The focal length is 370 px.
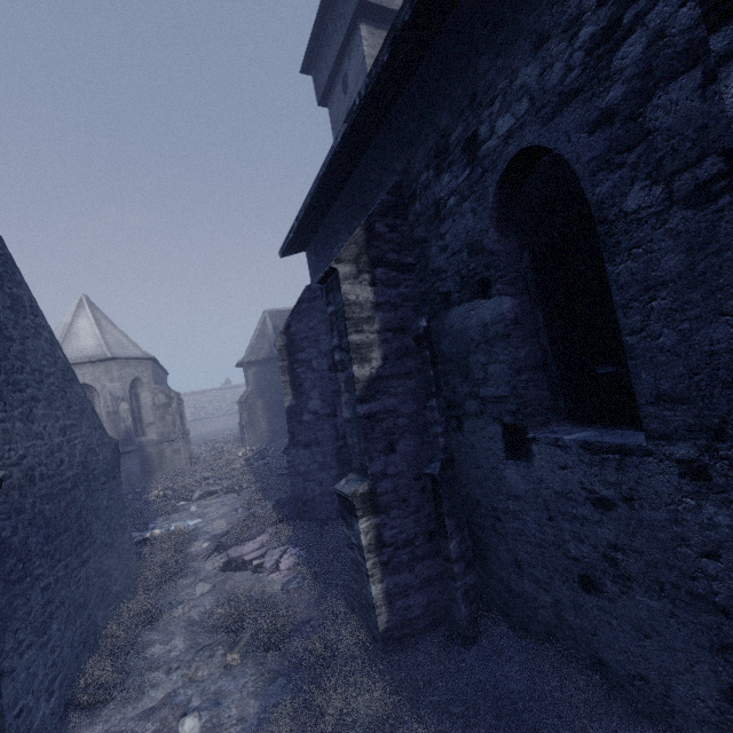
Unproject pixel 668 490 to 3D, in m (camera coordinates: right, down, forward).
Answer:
(2.18, 0.90, 2.65)

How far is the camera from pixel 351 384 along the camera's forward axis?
469cm

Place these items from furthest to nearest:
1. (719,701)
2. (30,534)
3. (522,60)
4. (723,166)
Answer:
(30,534), (522,60), (719,701), (723,166)

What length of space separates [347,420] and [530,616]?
3046 millimetres

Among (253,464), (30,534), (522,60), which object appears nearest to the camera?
(522,60)

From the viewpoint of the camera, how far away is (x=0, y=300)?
4.64 metres

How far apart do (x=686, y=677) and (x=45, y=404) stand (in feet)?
25.2

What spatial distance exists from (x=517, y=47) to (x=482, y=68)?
1.42 feet

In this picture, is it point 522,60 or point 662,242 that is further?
point 522,60

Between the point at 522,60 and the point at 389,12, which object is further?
the point at 389,12

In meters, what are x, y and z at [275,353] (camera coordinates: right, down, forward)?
(-7.31, -1.06, 29.41)

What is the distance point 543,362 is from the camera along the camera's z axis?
3.92m

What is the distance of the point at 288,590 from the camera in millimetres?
6707

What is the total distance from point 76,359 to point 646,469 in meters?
25.0

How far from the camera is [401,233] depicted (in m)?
5.11

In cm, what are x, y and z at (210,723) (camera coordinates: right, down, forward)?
(-176, 401, 412)

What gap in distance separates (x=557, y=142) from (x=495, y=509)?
3785 millimetres

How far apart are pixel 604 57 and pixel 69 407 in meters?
8.03

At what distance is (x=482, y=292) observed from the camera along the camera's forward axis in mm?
4047

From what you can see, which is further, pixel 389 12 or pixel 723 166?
pixel 389 12

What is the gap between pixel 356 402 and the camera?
4.58m

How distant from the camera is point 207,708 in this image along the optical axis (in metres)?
4.33

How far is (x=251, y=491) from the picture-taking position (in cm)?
1470
